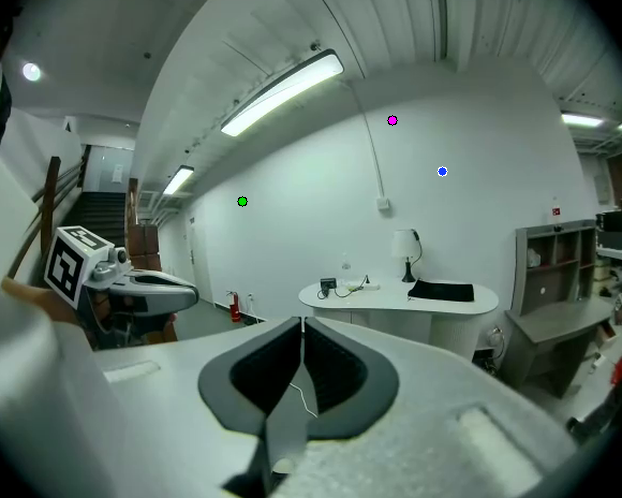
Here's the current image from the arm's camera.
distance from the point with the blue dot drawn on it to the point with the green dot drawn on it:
2.2 m
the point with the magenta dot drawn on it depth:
1.0 m
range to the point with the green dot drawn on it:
2.0 m
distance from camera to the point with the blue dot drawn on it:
0.9 m
